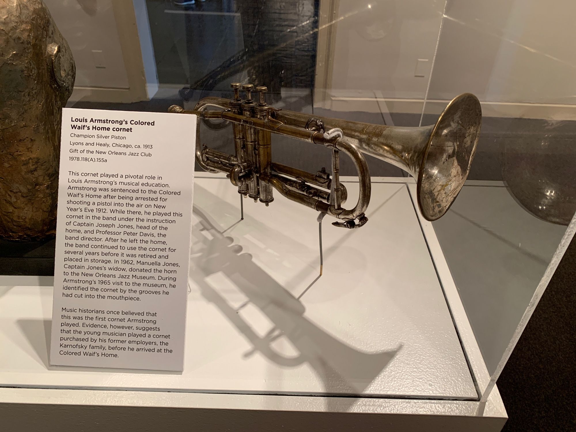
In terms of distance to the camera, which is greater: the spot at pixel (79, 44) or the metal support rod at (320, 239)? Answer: The spot at pixel (79, 44).
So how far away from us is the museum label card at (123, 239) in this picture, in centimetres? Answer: 39.2 cm.
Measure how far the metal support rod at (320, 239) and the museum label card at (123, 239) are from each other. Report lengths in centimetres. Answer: 20.6 cm.
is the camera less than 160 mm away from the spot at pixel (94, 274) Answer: No.
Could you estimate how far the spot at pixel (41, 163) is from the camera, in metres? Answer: 0.472 m.
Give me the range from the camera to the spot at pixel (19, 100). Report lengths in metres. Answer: 0.441 m.
